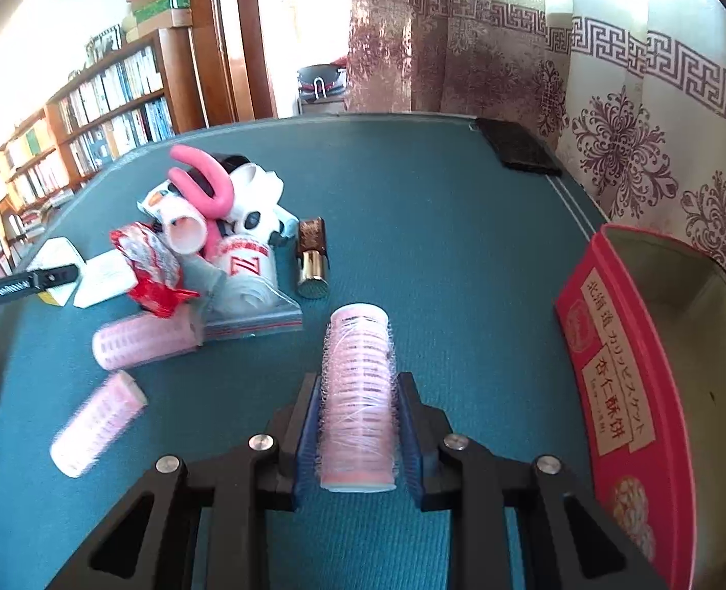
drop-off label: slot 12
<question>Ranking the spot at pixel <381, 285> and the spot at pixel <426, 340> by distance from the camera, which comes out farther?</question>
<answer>The spot at pixel <381, 285></answer>
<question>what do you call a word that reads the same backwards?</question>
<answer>a palindrome</answer>
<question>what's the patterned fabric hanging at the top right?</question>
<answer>curtain</answer>
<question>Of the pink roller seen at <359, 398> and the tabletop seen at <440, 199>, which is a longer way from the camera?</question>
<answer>The tabletop</answer>
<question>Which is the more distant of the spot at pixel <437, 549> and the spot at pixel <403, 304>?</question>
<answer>The spot at pixel <403, 304></answer>
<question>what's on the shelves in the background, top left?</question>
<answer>books</answer>
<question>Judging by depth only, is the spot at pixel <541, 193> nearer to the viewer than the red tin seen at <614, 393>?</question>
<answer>No</answer>
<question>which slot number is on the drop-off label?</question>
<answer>The label says slot 12.</answer>
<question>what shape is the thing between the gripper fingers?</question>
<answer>a cylinder</answer>
